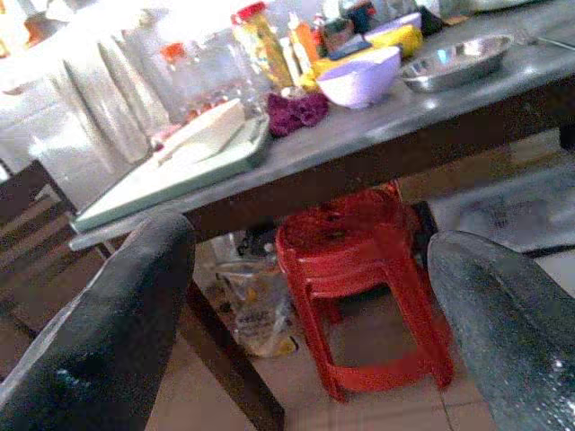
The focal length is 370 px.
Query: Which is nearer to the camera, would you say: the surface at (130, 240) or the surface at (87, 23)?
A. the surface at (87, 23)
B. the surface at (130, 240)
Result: B
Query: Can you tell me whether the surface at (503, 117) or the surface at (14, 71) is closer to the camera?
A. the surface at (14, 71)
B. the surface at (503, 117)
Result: B
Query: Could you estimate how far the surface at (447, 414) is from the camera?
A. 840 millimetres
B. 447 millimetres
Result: A
